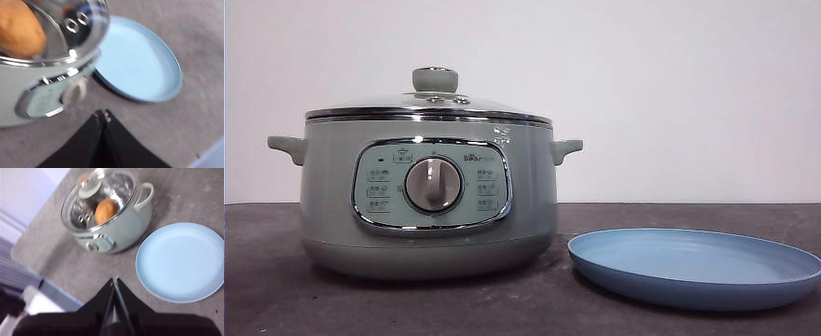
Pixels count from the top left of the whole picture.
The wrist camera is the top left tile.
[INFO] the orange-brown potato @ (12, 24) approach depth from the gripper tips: 224 millimeters
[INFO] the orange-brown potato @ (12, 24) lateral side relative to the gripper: left
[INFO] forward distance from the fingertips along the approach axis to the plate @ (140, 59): 418 millimeters
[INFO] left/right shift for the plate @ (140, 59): right 73 millimeters
